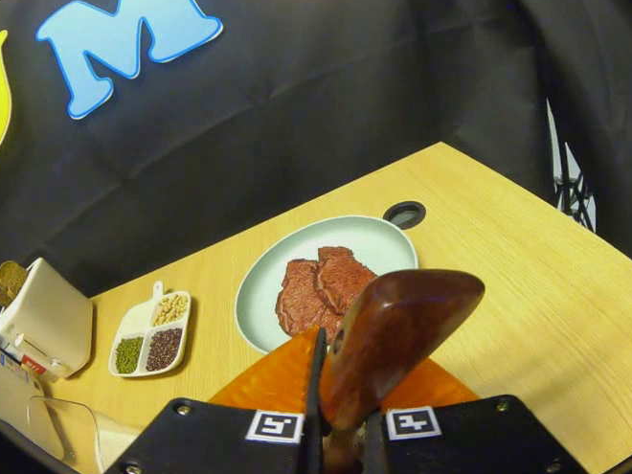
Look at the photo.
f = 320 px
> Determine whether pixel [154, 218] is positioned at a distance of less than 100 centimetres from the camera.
yes
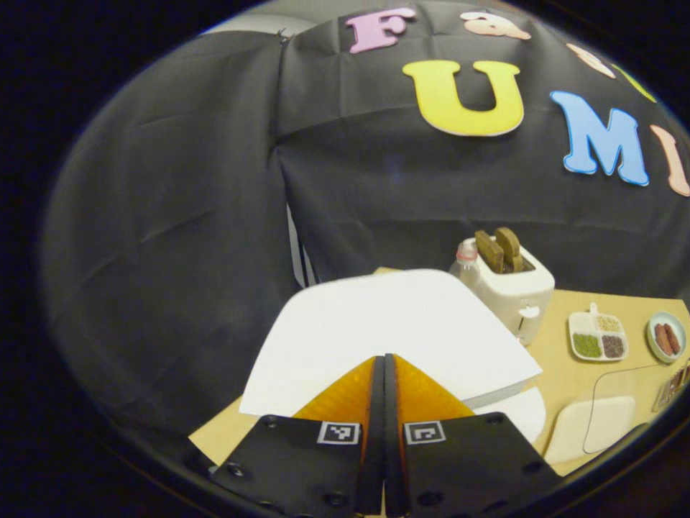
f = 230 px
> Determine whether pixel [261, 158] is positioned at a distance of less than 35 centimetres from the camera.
no
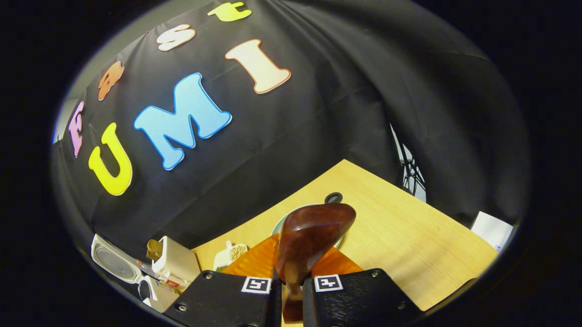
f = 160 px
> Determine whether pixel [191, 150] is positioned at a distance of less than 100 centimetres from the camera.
yes
